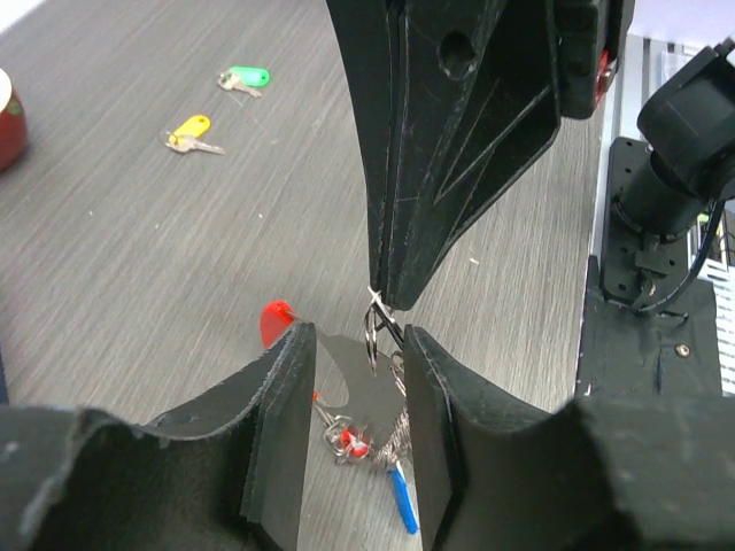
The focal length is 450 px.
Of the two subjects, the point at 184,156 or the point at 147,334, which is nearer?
the point at 147,334

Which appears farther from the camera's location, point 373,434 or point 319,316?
point 319,316

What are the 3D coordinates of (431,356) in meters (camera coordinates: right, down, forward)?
(0.015, 0.019, 0.111)

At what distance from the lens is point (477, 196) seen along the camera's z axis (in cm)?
14.9

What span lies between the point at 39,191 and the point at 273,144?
21.8 centimetres

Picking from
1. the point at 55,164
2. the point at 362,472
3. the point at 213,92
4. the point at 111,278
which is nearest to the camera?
the point at 362,472

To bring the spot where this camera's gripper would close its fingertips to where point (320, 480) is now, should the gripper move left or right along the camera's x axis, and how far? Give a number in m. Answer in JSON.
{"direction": "left", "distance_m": 0.028}

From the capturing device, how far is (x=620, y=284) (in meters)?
0.373

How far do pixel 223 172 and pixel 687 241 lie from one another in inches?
16.93

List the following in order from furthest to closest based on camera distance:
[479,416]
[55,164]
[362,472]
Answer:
[55,164] > [362,472] > [479,416]

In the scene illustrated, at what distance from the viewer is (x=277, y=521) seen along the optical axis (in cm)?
8.3

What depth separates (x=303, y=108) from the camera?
0.480m

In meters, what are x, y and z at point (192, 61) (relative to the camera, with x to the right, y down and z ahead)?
(-0.203, -0.249, 0.515)

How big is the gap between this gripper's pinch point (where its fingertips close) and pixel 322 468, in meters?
0.187

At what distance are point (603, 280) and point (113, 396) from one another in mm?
391

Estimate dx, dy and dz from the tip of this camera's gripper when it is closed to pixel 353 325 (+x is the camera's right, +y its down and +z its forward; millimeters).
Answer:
(-9, 19, 204)

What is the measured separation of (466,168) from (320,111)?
38.5 cm

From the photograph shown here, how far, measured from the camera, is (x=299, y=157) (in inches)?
17.43

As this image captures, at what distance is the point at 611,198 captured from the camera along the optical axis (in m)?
0.418

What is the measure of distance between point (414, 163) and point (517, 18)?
0.042m

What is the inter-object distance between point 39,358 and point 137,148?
0.716 ft

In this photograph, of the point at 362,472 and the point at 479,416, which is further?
the point at 362,472

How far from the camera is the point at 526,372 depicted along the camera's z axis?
13.34 inches

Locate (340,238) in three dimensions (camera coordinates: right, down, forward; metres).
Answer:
(-0.025, -0.035, 0.395)

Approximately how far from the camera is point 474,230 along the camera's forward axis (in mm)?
405

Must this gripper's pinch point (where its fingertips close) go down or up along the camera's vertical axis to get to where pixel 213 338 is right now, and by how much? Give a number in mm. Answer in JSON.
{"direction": "down", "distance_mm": 28}

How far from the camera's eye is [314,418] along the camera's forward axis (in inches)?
12.44
